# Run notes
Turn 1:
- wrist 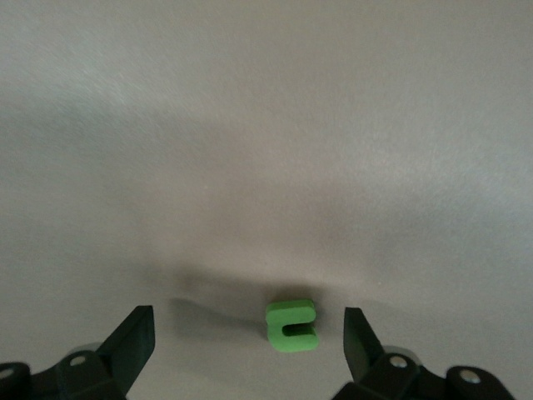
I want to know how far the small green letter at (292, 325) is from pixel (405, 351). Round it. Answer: 2 inches
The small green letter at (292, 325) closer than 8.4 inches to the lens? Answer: Yep
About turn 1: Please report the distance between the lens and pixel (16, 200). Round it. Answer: 6 inches
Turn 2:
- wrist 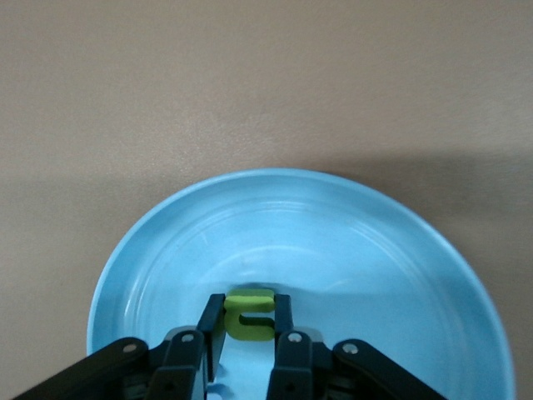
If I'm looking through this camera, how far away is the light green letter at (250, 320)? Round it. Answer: 6 inches
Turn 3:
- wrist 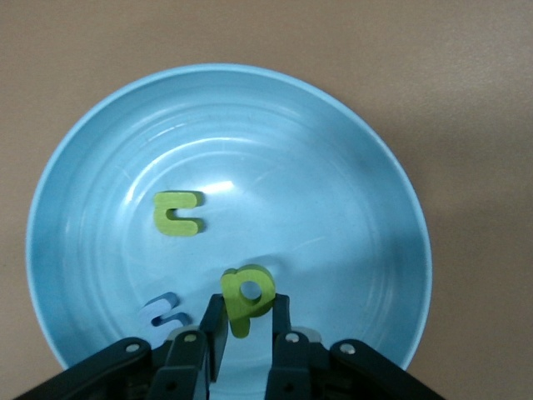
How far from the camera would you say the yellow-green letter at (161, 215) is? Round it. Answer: 7 inches
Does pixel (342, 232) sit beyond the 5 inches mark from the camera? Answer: Yep
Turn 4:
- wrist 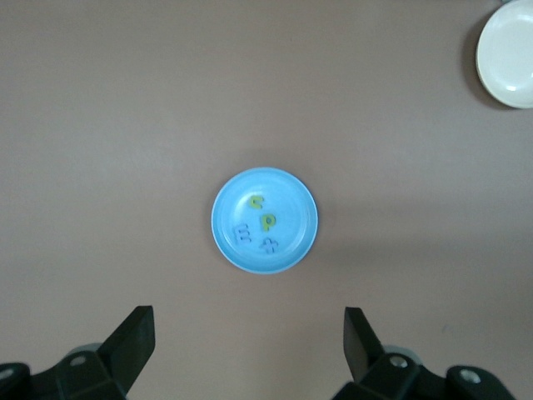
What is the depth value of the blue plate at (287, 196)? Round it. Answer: 25 inches
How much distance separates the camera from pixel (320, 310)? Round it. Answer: 26 inches
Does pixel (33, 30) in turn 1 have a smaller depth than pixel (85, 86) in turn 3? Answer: Yep
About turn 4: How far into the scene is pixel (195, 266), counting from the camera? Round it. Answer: 25 inches
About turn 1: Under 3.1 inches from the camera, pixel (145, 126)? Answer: Nope
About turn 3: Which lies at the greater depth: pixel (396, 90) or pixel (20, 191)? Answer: Pixel (20, 191)
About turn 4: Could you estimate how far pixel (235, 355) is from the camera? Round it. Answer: 26 inches
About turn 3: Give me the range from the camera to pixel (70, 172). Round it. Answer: 6 inches
